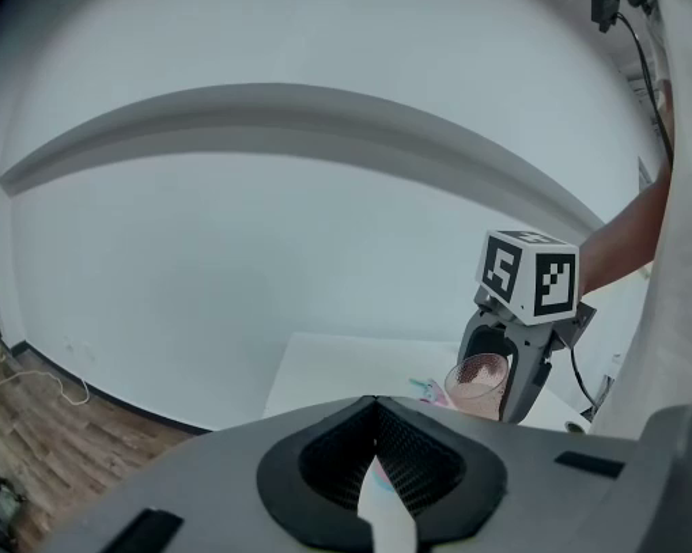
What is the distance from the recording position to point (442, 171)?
0.65 metres

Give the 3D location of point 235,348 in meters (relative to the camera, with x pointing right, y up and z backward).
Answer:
(-0.438, -0.272, -0.745)

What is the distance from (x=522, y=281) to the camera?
12.8cm

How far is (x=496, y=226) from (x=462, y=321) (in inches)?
16.41

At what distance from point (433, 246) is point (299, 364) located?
0.58 m

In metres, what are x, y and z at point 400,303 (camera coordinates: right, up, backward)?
(0.198, -0.099, -0.729)

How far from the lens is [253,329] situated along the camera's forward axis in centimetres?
73.3

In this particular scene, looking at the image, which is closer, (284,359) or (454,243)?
(284,359)

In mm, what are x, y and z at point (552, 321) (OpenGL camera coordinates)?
(184, -36, -128)

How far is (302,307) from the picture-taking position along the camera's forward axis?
72.2 cm

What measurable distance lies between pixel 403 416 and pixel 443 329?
786mm

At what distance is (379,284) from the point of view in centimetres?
71.5

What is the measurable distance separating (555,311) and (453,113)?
0.63 meters

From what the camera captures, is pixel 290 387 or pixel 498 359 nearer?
pixel 498 359

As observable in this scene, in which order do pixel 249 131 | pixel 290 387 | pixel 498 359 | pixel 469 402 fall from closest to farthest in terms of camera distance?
1. pixel 469 402
2. pixel 498 359
3. pixel 290 387
4. pixel 249 131

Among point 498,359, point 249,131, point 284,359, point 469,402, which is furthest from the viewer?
point 249,131

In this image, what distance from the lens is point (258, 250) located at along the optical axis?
0.69m

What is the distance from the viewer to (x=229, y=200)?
0.66 m

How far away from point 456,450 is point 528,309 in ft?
0.44

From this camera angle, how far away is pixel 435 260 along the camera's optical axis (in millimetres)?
705

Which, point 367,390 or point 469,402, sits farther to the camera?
point 367,390

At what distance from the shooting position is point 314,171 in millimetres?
649

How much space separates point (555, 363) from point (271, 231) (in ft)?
5.71
